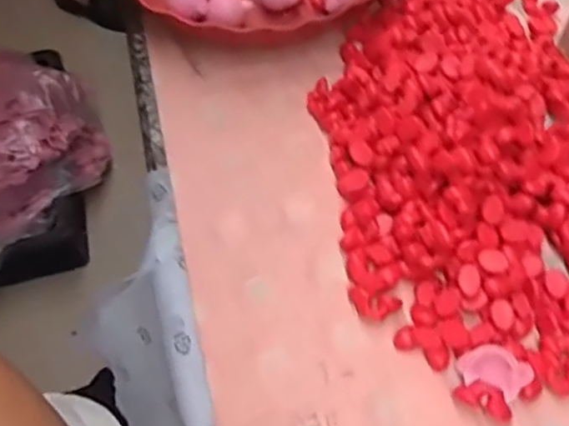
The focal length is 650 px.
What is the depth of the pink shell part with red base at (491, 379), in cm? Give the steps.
Edge pixels: (454, 364), (540, 388)
True size ≈ 4.8 cm
Size in the image = √((540 − 454)² + (388 − 364)²) = 89 px
Depth = focal length × true size ÷ size in the image = 650 × 4.8 ÷ 89 = 35.1 cm
